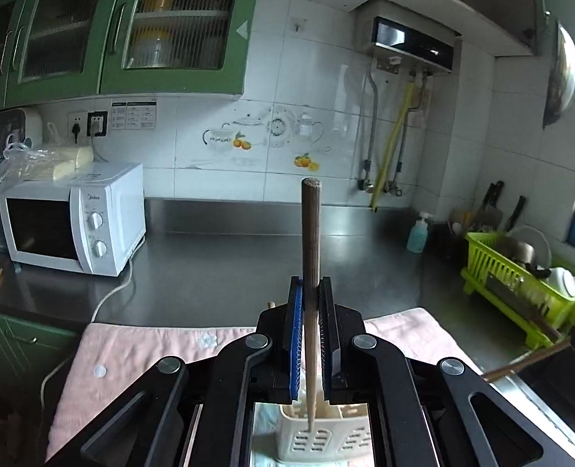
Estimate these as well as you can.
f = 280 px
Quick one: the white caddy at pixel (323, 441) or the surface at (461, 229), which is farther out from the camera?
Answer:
surface at (461, 229)
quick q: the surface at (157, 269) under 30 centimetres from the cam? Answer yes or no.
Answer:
No
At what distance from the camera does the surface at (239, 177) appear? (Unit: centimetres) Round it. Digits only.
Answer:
99
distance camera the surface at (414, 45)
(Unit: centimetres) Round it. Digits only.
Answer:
72
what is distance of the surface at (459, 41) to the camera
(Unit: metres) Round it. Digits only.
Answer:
0.76
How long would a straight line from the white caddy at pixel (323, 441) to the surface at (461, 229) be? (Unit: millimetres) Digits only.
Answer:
983
